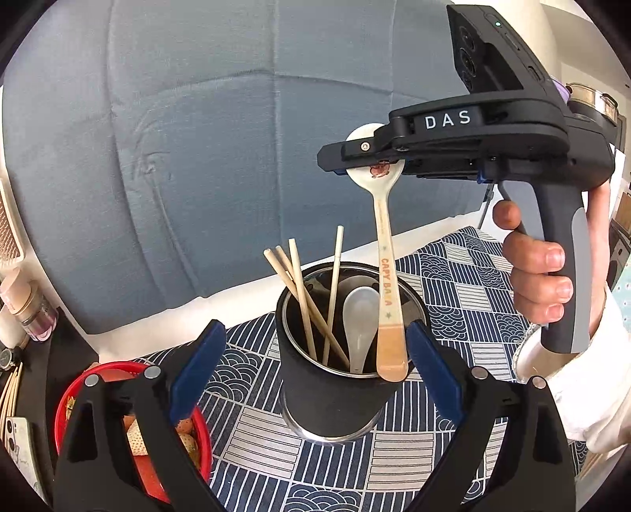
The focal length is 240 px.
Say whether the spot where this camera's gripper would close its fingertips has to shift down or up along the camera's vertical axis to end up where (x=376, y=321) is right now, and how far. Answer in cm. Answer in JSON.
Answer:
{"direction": "down", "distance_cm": 2.3}

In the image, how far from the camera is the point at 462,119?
69 millimetres

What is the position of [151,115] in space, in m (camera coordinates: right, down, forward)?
(-0.177, -0.153, 0.186)

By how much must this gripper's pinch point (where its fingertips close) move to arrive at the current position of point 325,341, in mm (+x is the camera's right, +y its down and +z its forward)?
(10, 36, 62)

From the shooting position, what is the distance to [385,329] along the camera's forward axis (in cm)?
11.0

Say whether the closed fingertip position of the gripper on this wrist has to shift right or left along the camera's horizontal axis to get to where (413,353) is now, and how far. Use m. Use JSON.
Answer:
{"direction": "right", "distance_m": 0.047}

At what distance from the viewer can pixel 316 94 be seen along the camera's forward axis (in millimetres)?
269

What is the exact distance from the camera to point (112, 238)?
22.9 cm

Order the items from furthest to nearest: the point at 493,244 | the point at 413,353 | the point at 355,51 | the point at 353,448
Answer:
the point at 493,244 → the point at 355,51 → the point at 353,448 → the point at 413,353

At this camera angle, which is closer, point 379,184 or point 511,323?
point 379,184

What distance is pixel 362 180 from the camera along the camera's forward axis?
142 millimetres

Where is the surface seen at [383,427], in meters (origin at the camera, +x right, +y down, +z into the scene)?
(0.077, 0.194, 0.215)

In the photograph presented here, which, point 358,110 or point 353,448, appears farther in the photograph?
point 358,110

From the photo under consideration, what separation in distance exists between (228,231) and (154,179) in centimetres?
12.7

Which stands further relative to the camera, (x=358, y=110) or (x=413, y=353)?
(x=358, y=110)

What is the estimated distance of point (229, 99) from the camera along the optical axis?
222 millimetres

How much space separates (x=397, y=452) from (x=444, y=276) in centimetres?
35.0

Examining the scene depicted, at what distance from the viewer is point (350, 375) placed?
0.384 feet

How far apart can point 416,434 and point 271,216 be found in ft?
1.137

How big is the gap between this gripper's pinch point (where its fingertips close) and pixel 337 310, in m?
0.079

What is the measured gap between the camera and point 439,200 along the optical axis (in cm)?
56.3

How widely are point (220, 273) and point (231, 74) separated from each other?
0.278 meters

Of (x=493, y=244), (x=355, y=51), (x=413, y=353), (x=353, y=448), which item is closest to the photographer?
(x=413, y=353)

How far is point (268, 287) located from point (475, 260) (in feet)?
1.557

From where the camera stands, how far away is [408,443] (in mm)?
195

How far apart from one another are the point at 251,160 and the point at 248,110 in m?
0.065

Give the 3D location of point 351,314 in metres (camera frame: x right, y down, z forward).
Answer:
(0.032, 0.051, 0.206)
